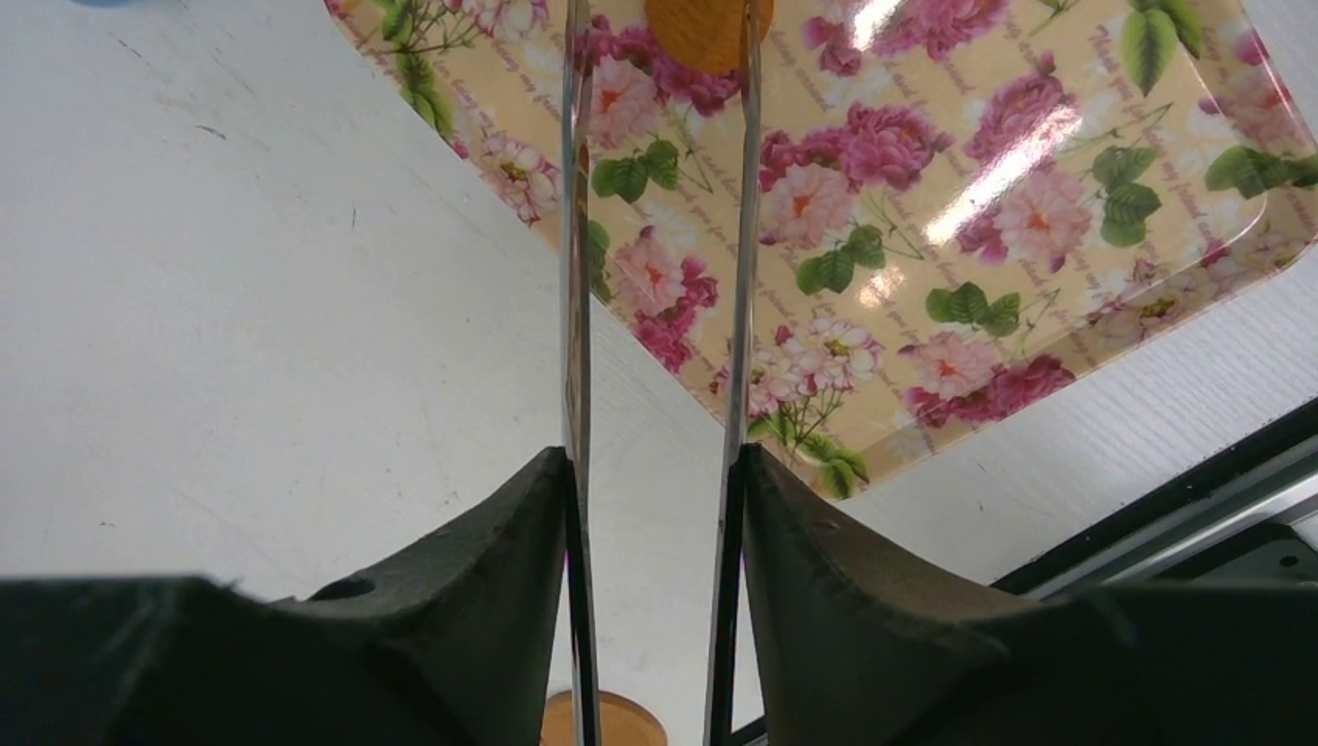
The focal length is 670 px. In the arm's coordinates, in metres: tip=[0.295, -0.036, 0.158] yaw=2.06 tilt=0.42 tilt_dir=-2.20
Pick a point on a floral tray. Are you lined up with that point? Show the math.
Floral tray: pixel (1040, 162)
Where the gripper would land: (724, 259)
Offset right in the picture ≈ 0.107 m
Offset up in the picture ≈ 0.042 m
Picture right, in the arm's axes = (cos(yaw), sin(yaw)) = (cos(2.06), sin(2.06)) = (-0.470, 0.883)
Picture up, in the arm's axes = (-sin(yaw), cos(yaw)) = (-0.883, -0.470)
Move = offset right × picture right + offset up × picture up = 0.107 × (-0.470, 0.883) + 0.042 × (-0.883, -0.470) = (-0.087, 0.075) m
Target = tip + move = (0.295, -0.036) + (-0.087, 0.075) = (0.208, 0.039) m
Distance to move = √((-0.087)² + 0.075²) = 0.115 m
Lined up (within 0.02 m)? 0.115 ≥ 0.02, so no
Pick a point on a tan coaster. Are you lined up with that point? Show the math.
Tan coaster: pixel (711, 47)
Where the gripper would land: (724, 259)
Offset right in the picture ≈ -0.007 m
Offset up in the picture ≈ 0.076 m
Picture right, in the arm's axes = (cos(yaw), sin(yaw)) = (cos(2.06), sin(2.06)) = (-0.470, 0.883)
Picture up, in the arm's axes = (-sin(yaw), cos(yaw)) = (-0.883, -0.470)
Move = offset right × picture right + offset up × picture up = -0.007 × (-0.470, 0.883) + 0.076 × (-0.883, -0.470) = (-0.064, -0.042) m
Target = tip + move = (0.295, -0.036) + (-0.064, -0.042) = (0.231, -0.078) m
Distance to move = √((-0.064)² + (-0.042)²) = 0.077 m
Lined up (within 0.02 m)? 0.077 ≥ 0.02, so no
